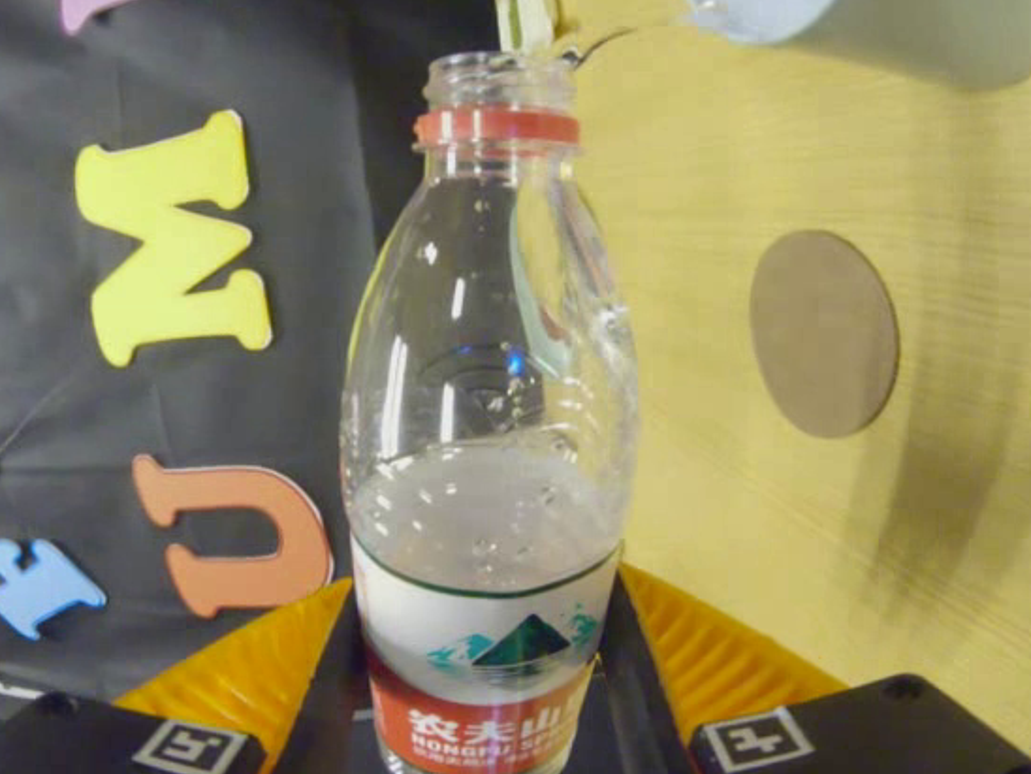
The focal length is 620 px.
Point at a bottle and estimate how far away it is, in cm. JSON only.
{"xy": [495, 394], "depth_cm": 9.7}
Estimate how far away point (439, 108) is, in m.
0.099
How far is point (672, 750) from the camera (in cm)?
6.7
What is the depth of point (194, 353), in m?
0.728
